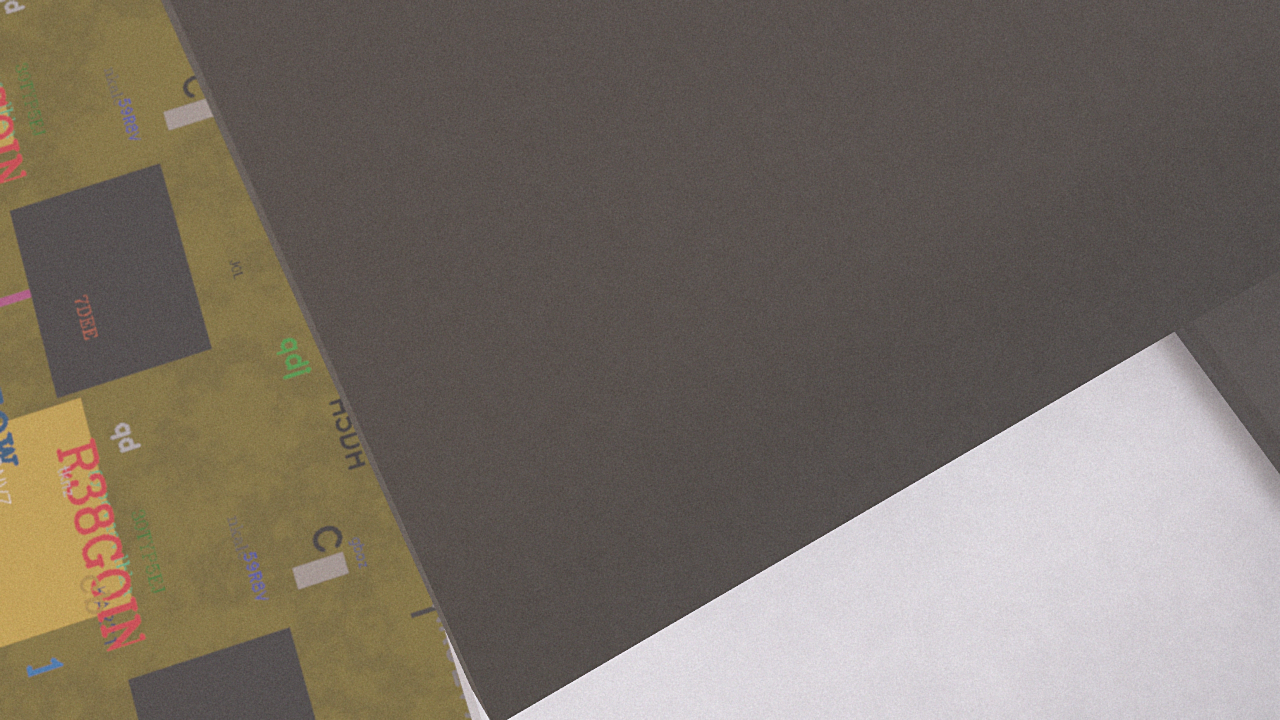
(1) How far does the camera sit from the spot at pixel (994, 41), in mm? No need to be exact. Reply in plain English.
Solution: Around 381 mm.
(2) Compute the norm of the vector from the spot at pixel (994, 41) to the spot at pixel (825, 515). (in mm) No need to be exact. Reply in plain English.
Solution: About 140 mm.
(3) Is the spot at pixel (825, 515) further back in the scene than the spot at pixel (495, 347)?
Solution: Yes
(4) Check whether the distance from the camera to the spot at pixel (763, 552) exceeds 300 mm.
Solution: Yes
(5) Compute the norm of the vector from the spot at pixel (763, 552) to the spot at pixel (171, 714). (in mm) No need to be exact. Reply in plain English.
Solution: roughly 849 mm
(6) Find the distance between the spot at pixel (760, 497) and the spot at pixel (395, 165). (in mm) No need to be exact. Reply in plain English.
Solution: They're about 165 mm apart.
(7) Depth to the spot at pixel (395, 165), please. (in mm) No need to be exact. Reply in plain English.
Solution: I'd say 325 mm.
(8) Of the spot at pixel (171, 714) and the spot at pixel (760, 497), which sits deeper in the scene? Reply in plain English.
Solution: The spot at pixel (171, 714), I'd say.
